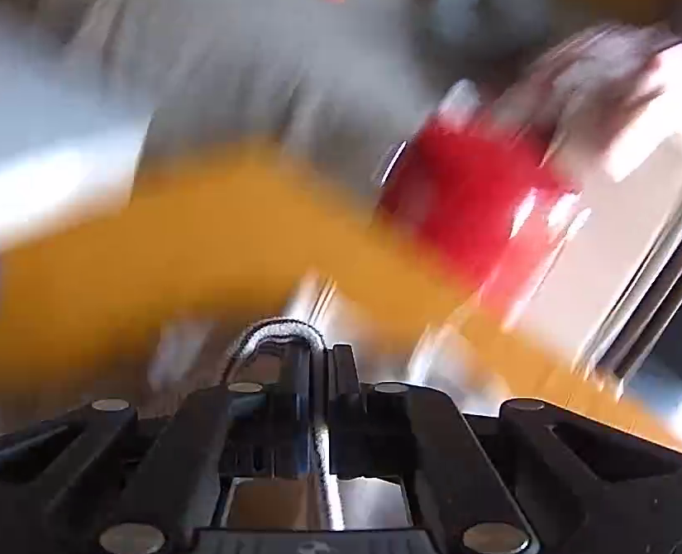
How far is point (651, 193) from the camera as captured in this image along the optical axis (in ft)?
2.94

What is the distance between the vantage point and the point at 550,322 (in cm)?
106.2

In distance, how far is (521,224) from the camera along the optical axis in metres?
0.73

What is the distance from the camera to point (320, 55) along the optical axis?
1.24 metres

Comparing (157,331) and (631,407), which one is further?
(631,407)

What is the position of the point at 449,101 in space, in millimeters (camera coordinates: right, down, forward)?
(207, -329, 1122)

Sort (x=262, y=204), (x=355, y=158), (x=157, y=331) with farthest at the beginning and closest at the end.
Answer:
(x=355, y=158) > (x=262, y=204) > (x=157, y=331)

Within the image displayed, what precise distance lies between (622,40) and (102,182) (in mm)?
876

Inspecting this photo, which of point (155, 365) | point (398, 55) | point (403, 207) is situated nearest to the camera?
point (155, 365)

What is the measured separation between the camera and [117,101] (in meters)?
0.87

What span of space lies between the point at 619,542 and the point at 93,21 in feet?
5.41

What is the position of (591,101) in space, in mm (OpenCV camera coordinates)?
(410, -276, 915)

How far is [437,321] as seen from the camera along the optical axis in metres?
0.49

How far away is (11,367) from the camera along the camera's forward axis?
0.32 m

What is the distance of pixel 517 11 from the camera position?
1.40 m

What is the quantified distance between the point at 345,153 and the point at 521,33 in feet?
2.08

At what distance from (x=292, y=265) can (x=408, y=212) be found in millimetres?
325

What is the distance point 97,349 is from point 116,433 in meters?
0.29

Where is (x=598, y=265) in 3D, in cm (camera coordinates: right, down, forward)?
(43.6, -1.3, 98.0)

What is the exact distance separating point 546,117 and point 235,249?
741mm

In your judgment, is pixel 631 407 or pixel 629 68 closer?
pixel 631 407

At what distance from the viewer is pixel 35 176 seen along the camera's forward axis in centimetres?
68.6

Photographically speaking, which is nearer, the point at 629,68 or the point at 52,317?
the point at 52,317
